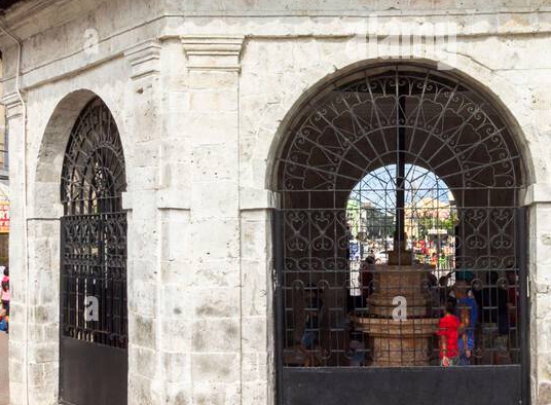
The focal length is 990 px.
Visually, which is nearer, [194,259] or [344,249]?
[194,259]

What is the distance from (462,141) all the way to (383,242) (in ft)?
13.3

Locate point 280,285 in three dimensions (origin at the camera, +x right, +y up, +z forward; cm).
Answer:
(5, -67, 827)

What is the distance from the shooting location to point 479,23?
779 centimetres

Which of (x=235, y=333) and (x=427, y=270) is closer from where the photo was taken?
(x=235, y=333)

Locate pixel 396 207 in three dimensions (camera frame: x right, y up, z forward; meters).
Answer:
(1.20, -0.05, 9.83)

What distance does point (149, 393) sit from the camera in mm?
8431

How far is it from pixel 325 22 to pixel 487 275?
8.90ft

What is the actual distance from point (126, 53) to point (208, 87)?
3.23 ft

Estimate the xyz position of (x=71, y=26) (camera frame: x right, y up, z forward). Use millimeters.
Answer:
(-1942, 1694, 9669)

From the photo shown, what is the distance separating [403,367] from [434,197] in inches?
57.7

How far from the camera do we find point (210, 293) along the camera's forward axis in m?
8.09

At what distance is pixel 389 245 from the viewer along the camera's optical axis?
10.6 meters

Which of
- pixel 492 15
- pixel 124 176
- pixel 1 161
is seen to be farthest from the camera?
pixel 1 161

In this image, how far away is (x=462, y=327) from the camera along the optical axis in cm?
950

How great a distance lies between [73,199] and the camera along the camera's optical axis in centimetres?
1070

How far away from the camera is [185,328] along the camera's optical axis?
811 cm

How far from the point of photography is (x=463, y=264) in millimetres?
10544

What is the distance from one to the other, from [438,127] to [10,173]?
16.1 feet

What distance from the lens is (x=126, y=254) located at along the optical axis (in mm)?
9311

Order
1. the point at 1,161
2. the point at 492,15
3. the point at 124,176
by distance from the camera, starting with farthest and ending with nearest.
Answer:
the point at 1,161 → the point at 124,176 → the point at 492,15

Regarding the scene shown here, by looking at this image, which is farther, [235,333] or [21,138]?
[21,138]

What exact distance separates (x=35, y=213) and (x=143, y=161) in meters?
2.68
